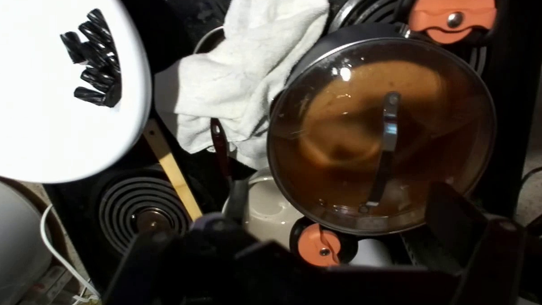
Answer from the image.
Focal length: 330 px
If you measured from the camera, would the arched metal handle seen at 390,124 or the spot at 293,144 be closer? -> Looks like the arched metal handle seen at 390,124.
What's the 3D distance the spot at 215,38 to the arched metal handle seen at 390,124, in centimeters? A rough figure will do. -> Approximately 25 centimeters.
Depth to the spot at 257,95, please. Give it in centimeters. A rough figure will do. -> That's 39 centimeters.
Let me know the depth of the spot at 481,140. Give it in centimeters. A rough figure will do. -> It's about 35 centimeters away.
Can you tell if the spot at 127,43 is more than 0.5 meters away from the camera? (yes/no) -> No
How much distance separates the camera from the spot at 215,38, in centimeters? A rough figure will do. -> I'd say 41 centimeters.
